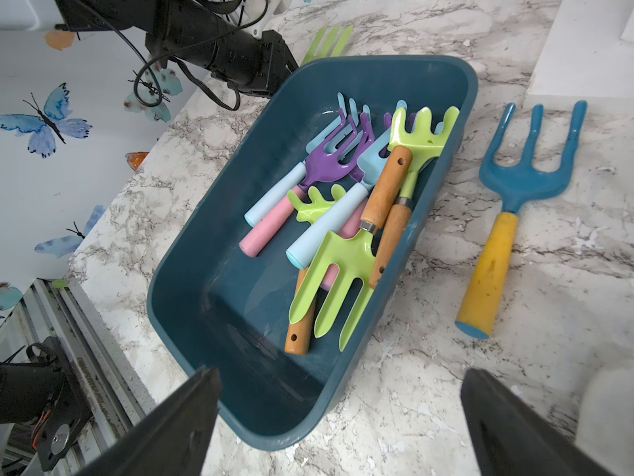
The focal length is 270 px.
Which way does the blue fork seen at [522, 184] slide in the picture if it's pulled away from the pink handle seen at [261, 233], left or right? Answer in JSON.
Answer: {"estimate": "right"}
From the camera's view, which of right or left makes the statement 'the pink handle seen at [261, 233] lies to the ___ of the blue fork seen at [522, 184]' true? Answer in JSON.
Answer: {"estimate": "left"}
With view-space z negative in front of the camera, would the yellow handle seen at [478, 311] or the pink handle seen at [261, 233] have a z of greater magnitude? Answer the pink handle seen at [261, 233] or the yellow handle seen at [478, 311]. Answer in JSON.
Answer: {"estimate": "the pink handle"}
